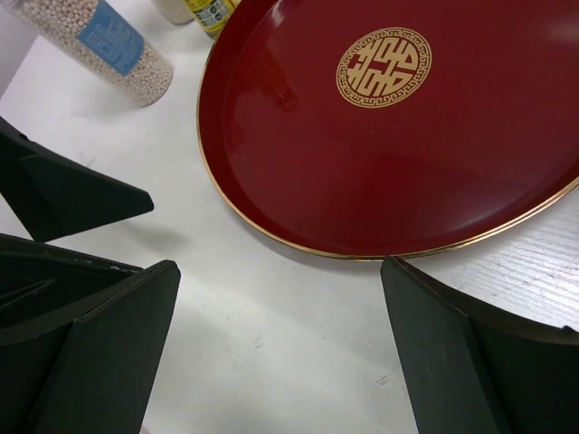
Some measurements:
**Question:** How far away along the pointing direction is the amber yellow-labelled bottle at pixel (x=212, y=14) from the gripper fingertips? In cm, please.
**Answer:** 27.0 centimetres

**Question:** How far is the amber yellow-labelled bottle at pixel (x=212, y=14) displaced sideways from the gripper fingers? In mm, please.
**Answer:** left: 65 millimetres

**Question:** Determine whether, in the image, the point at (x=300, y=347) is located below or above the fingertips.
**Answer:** below

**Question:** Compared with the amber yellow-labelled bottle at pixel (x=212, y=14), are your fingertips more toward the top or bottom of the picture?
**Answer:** bottom

